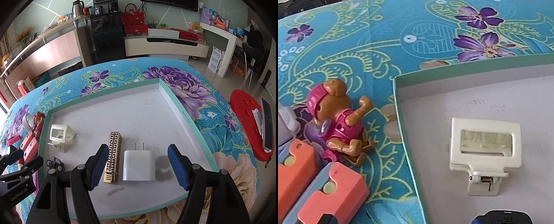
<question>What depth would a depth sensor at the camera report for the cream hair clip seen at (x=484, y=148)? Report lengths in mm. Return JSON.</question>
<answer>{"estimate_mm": 163}</answer>
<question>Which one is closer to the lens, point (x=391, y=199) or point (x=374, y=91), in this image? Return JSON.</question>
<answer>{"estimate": "point (x=391, y=199)"}</answer>
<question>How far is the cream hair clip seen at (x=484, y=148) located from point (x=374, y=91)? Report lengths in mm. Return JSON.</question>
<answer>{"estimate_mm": 123}</answer>
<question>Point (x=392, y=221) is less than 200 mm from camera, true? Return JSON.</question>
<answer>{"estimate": true}</answer>
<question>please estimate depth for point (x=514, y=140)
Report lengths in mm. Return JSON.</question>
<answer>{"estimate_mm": 158}</answer>
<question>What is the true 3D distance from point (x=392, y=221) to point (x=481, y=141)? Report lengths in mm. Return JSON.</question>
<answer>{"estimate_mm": 85}</answer>
